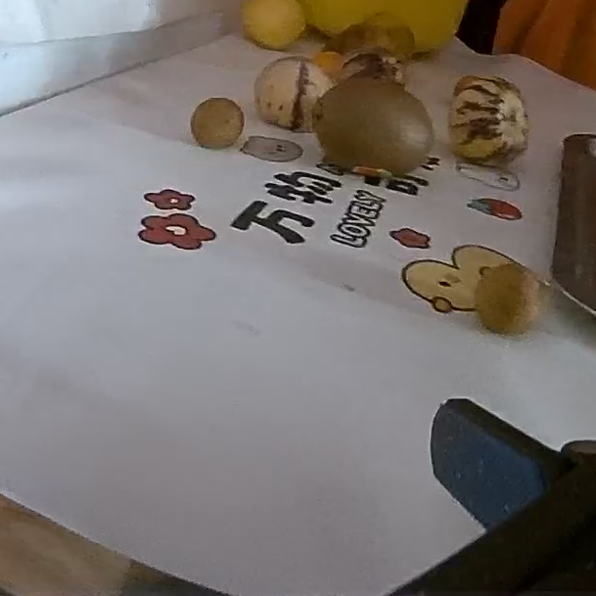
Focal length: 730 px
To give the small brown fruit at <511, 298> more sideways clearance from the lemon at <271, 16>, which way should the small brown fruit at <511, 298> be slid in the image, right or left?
right
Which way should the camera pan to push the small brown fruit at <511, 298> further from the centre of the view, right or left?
left
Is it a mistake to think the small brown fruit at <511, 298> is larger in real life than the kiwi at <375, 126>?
yes
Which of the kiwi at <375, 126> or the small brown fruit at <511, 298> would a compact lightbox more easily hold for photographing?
the small brown fruit
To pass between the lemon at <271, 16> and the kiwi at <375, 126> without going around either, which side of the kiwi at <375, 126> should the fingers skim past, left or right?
left
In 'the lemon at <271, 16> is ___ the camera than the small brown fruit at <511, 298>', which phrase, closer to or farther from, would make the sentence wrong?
closer to
